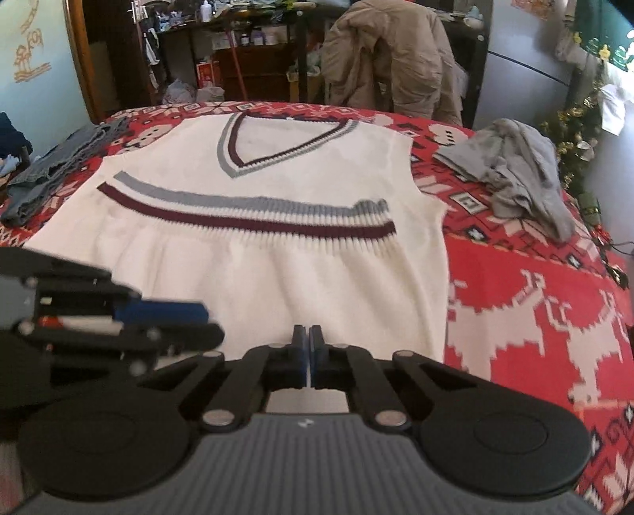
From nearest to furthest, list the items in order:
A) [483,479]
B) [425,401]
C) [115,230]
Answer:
[483,479] → [425,401] → [115,230]

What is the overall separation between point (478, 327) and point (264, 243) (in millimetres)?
170

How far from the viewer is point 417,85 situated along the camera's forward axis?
0.83m

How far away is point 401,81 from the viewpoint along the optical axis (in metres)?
0.86

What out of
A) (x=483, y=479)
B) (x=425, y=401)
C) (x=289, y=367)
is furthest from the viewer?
(x=289, y=367)

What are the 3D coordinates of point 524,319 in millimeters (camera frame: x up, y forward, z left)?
(-46, 177, -169)

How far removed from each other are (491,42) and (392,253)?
4.888 ft

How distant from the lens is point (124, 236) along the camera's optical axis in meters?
0.24

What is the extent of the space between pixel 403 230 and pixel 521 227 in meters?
0.15

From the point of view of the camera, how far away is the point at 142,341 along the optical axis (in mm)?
119

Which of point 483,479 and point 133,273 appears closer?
point 483,479

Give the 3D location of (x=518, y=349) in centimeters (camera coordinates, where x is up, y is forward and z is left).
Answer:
(-6.3, 16.2, -15.2)

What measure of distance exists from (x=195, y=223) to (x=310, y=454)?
9.15 inches

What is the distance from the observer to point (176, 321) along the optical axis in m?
0.15

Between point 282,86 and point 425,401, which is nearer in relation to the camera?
point 425,401

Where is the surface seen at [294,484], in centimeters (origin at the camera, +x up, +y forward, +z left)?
(-3.6, 3.7, 0.2)

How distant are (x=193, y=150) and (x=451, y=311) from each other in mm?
363

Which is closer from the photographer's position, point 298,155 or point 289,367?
point 289,367

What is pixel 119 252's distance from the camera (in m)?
0.22

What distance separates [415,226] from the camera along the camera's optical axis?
232mm

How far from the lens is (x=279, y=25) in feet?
4.45

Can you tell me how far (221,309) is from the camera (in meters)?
0.19

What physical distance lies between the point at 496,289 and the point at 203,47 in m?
2.59
